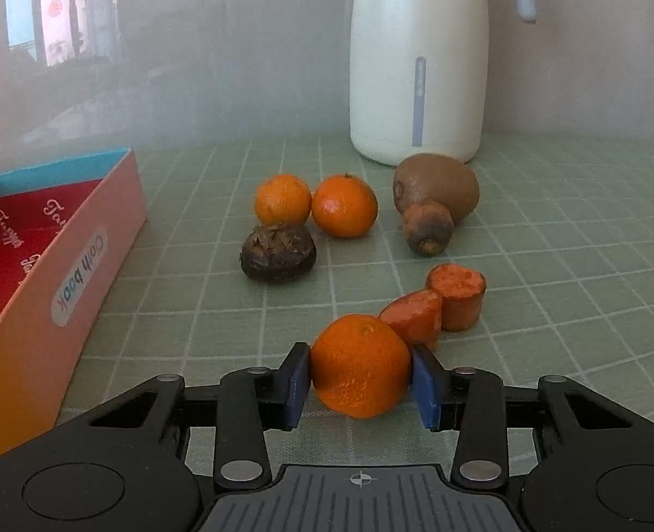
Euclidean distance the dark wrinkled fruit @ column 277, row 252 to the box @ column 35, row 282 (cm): 12.7
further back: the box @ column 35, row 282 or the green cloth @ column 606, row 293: green cloth
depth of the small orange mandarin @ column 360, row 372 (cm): 12.6
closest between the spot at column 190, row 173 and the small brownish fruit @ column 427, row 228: small brownish fruit @ column 427, row 228
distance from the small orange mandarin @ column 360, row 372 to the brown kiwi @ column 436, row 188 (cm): 15.7
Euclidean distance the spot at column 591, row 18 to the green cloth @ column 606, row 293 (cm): 40.3
